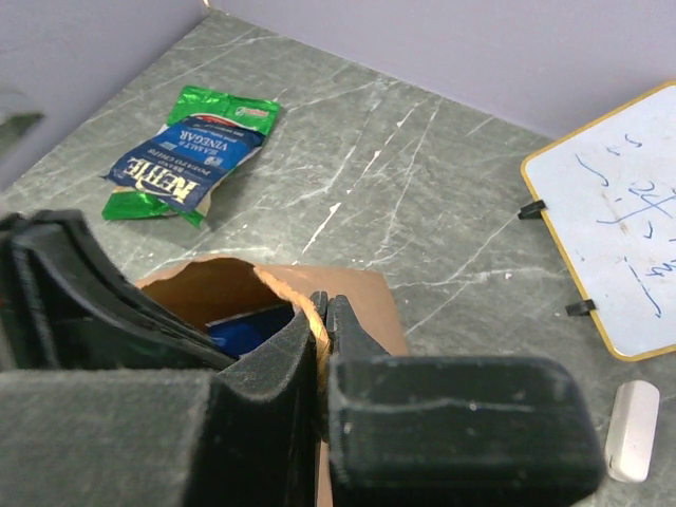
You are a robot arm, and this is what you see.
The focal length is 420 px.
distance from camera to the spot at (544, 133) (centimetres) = 65.7
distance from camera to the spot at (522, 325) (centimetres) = 52.3
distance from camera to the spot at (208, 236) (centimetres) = 61.7
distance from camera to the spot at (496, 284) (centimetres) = 55.0
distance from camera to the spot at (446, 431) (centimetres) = 3.9
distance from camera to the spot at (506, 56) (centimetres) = 60.0
